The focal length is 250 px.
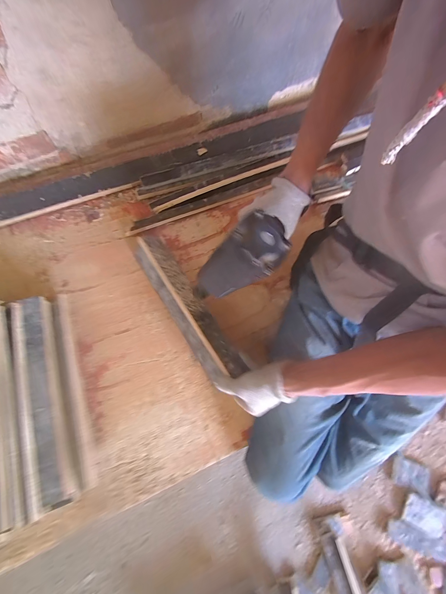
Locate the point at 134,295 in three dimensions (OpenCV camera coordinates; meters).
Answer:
(-0.203, 0.000, 0.573)

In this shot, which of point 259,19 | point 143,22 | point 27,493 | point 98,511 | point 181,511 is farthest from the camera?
point 181,511

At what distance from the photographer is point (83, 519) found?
0.441 metres

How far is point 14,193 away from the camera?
2.025 feet

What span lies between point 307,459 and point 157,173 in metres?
0.714

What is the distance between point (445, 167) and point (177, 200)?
54.3cm

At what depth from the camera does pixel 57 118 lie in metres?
0.587

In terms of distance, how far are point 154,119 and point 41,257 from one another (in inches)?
18.27

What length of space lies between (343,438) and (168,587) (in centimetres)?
95.5

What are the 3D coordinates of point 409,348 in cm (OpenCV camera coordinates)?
(24.5, 7.0, 32.0)

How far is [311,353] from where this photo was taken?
451 mm

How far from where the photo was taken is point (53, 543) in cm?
42.8

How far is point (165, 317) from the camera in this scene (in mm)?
564

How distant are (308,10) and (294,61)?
9.8 centimetres

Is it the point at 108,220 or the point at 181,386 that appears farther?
the point at 108,220

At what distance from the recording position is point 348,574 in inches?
37.38

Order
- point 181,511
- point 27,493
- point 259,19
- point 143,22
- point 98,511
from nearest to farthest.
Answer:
point 27,493 → point 98,511 → point 143,22 → point 259,19 → point 181,511

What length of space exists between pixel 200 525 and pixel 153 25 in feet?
4.962

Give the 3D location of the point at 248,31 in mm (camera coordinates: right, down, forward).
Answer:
(62, -627, 628)

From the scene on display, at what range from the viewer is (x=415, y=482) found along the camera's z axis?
103.7 cm

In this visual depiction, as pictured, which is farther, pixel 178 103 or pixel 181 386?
pixel 178 103

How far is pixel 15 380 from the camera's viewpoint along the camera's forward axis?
0.444 m
